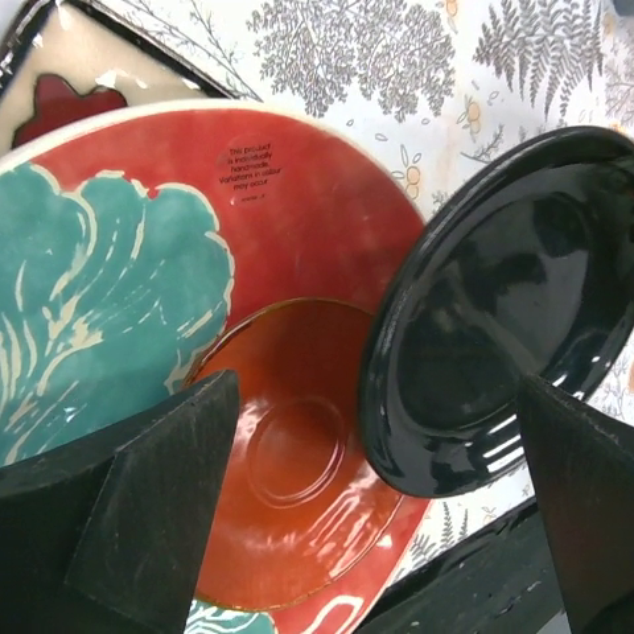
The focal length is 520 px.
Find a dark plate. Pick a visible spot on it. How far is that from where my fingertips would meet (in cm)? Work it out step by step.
Where the fingertips would meet: at (375, 384), depth ~ 14.9 cm
Dark plate: at (527, 276), depth ~ 20.1 cm
Forward = object depth - fingertip depth = 20.1 - 14.9 = 5.2 cm
Right of the fingertips ~ 5.8 cm
Down from the fingertips ~ -3.6 cm
Total distance = sqrt(forward**2 + right**2 + down**2) = sqrt(5.2**2 + 5.8**2 + (-3.6)**2) = 8.6 cm
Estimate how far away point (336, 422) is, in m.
0.210
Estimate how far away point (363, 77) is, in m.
0.233
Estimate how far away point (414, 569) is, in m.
0.313
